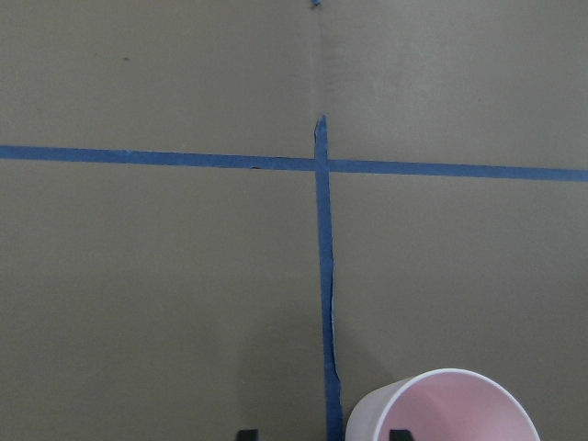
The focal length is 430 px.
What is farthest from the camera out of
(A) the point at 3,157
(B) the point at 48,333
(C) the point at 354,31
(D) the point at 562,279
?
(C) the point at 354,31

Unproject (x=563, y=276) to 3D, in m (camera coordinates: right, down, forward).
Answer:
(0.194, 0.038, 0.307)

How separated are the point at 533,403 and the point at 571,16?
1.143 feet

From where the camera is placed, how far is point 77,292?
25.7 cm

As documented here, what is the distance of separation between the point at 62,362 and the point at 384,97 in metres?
0.28

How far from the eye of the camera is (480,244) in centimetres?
30.5

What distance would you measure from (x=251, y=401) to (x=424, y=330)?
0.392ft

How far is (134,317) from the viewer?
25.7 centimetres

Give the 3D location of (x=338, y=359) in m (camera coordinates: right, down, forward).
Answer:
(0.027, 0.085, 0.266)

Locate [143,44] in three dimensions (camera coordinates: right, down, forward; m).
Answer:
(-0.113, -0.134, 0.320)

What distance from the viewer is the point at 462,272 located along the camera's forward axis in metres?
0.30

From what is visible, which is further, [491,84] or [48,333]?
[491,84]

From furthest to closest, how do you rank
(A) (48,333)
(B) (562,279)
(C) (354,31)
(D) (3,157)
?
(C) (354,31) > (B) (562,279) > (D) (3,157) > (A) (48,333)

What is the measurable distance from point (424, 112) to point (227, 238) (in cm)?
18.4

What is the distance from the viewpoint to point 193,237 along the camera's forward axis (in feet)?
0.91

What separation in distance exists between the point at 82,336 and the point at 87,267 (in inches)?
1.62

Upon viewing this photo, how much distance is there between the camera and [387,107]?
333 mm

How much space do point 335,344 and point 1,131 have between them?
260 millimetres

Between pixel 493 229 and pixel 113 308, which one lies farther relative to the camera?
pixel 493 229

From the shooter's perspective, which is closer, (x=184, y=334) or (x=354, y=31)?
(x=184, y=334)

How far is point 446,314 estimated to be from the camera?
285 millimetres

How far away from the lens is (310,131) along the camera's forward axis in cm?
31.6

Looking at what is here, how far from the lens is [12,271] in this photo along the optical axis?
25.5 centimetres
